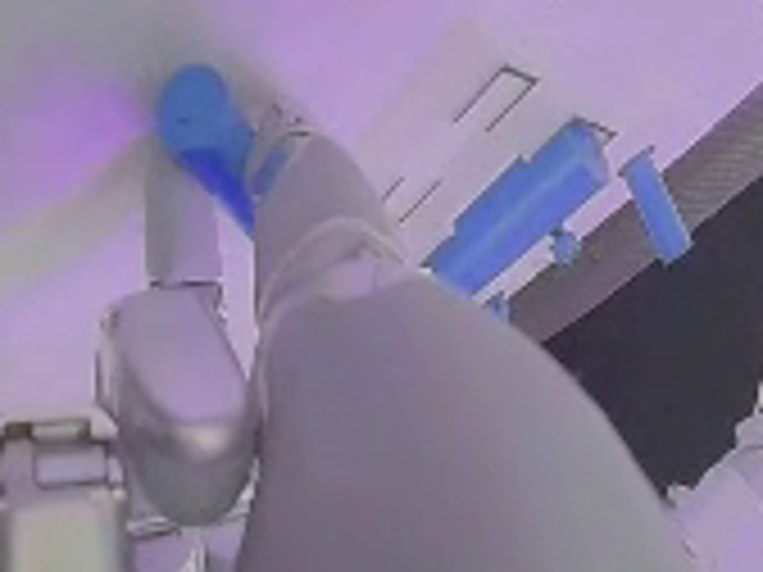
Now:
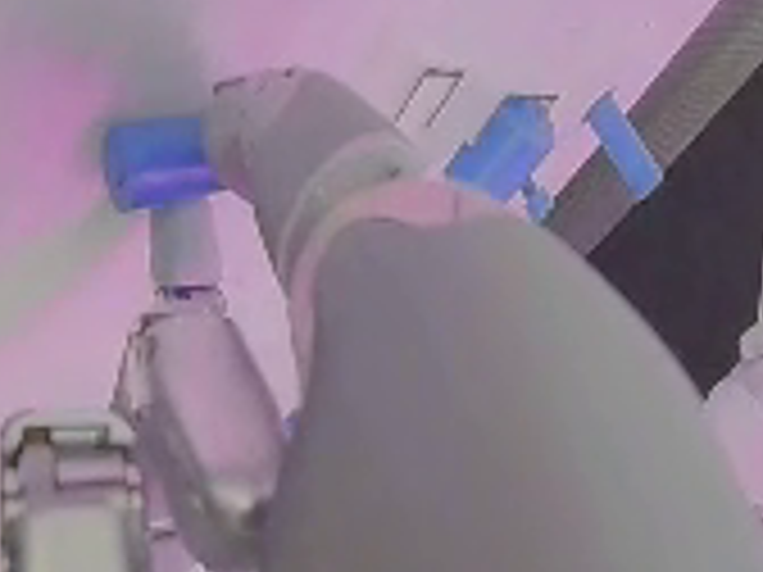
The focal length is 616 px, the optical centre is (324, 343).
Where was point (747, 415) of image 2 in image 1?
[740, 502]
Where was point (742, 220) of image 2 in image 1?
[739, 312]
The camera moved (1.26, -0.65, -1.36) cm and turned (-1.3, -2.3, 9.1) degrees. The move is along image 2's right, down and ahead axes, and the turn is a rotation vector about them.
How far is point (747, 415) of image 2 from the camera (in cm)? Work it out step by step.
Same point in image 1: (740, 502)
Lens distortion: too large to triangulate
Depth ≈ 33.0 cm
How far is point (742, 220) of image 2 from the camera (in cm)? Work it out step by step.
Same point in image 1: (739, 312)
Lens distortion: too large to triangulate
Depth ≈ 67.8 cm
